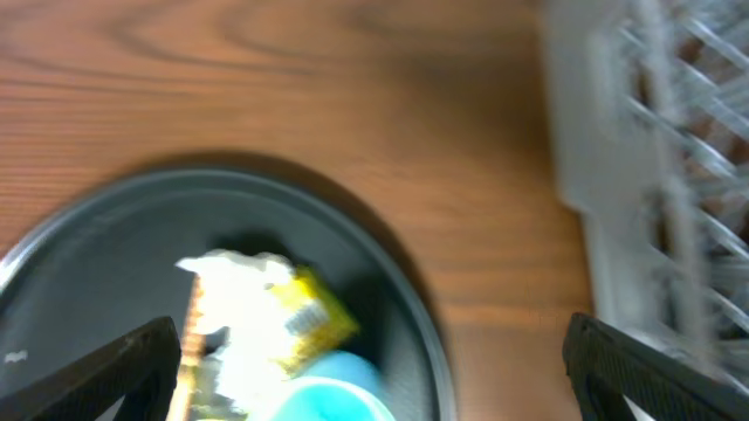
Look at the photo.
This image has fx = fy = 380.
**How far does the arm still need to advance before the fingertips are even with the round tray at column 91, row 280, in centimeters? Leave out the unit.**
16.5

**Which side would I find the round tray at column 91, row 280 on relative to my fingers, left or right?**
left

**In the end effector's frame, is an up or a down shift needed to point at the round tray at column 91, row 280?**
down

